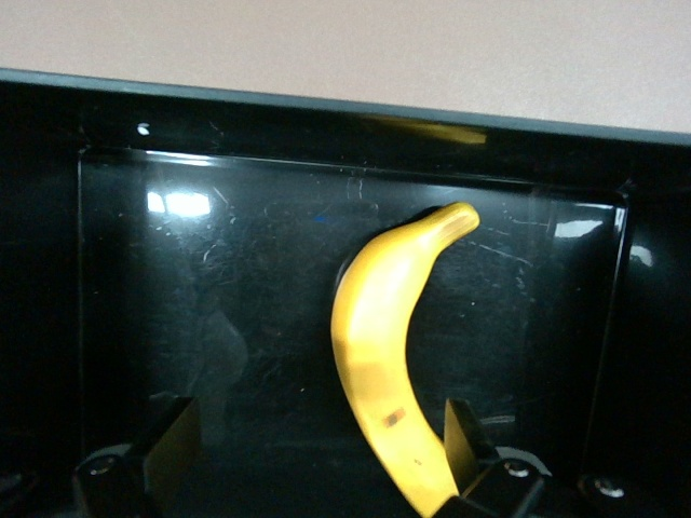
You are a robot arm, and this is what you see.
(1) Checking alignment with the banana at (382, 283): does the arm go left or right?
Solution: Right.
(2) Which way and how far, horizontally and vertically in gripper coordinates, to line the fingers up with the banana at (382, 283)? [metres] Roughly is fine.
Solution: 0.03 metres right and 0.05 metres up.
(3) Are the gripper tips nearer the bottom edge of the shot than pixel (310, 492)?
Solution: No.
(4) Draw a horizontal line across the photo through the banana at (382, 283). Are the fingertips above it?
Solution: No.
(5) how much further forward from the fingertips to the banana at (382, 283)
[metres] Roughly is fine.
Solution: 0.04 metres.
